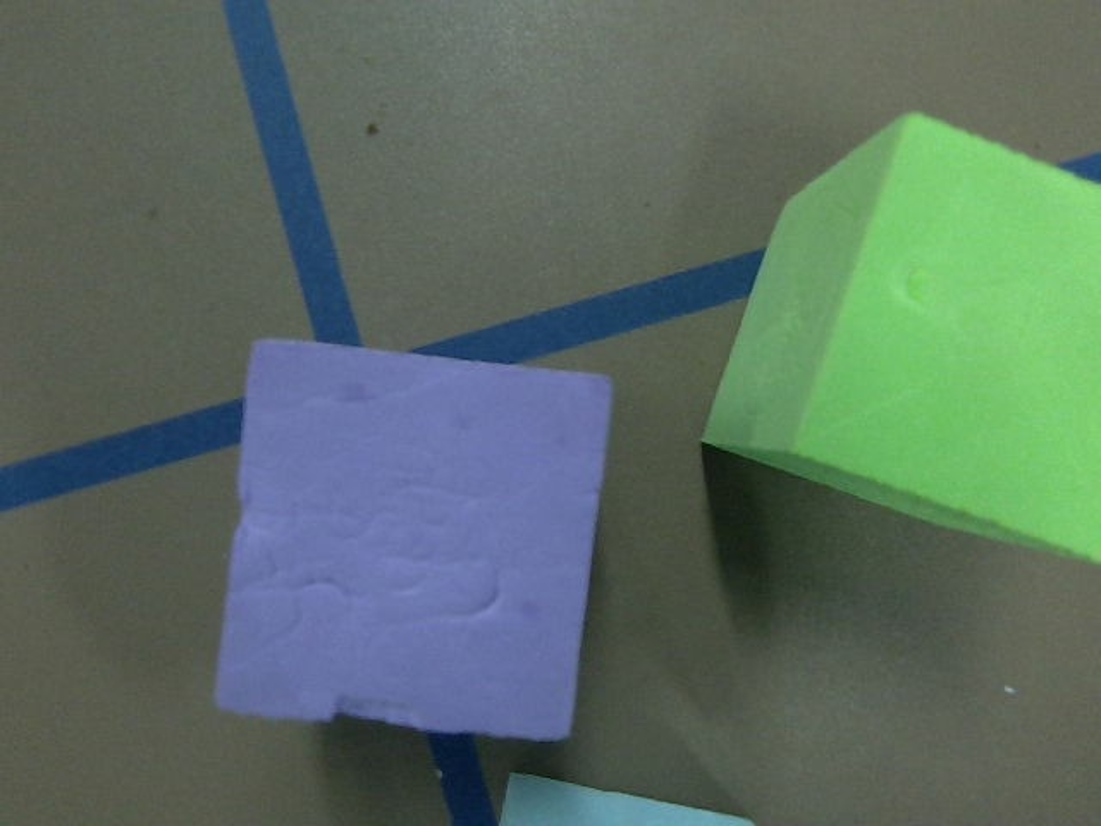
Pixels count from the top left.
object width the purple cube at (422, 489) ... 5.7 cm
